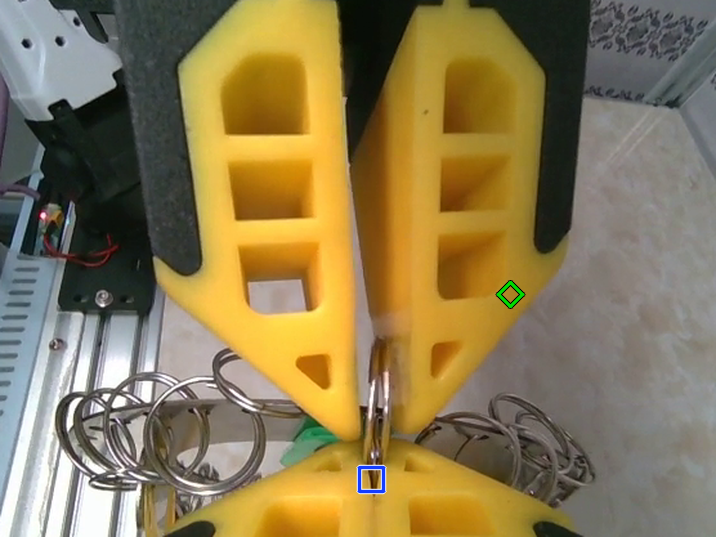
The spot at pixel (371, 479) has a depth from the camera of 7.5 cm.
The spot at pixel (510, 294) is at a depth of 7.8 cm.
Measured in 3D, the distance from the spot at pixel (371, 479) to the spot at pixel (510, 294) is 3.5 cm.
